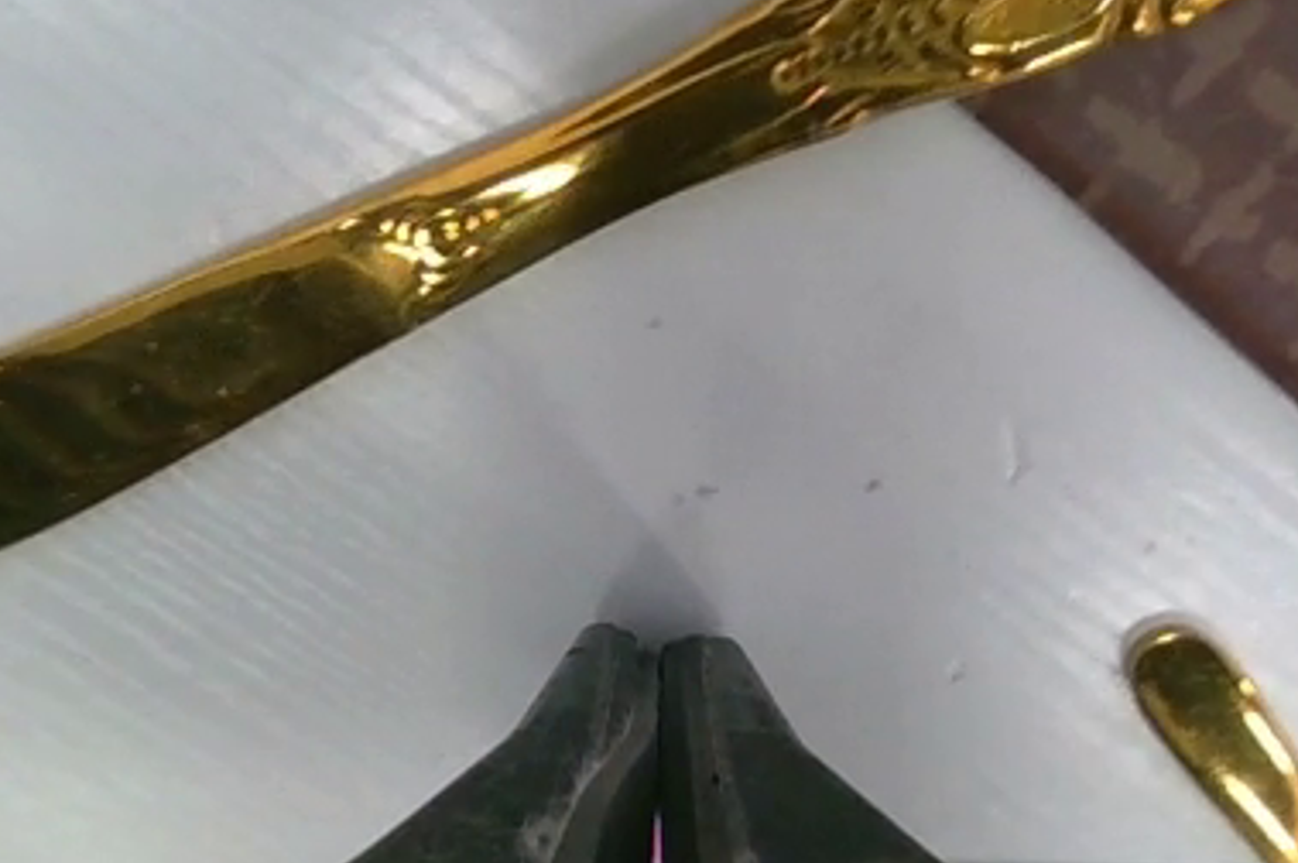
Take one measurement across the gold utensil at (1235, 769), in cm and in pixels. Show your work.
Physical span ≈ 1.1 cm
Endpoints: (1206, 791), (1283, 733)
Apparent span = √((1283 - 1206)² + (791 - 733)²) = 96 px
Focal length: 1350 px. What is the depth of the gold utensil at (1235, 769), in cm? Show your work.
Distance = focal length · physical span / apparent span = 1350 · 1.1 / 96 = 15.5 cm
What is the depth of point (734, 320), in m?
0.130
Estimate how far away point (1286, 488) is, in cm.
13.5
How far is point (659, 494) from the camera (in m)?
0.139
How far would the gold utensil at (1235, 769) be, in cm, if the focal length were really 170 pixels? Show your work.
Distance = focal length · physical span / apparent span = 170 · 1.1 / 96 = 1.9 cm
